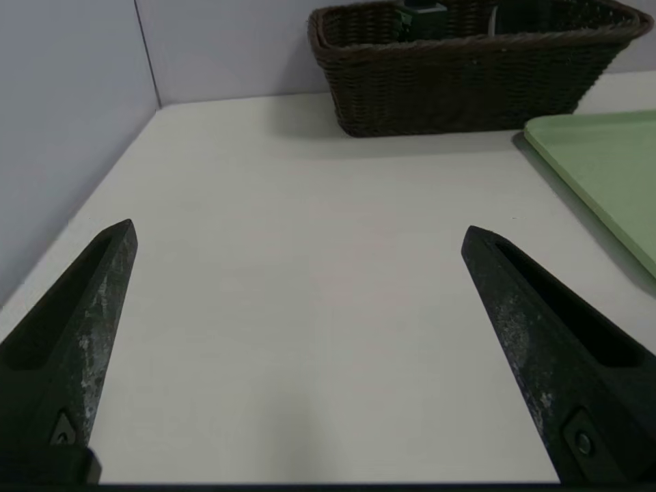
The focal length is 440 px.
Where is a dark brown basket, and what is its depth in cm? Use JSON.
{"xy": [463, 88], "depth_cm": 41.9}
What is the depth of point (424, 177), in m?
0.39
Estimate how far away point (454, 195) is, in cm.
36.6
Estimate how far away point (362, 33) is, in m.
0.54
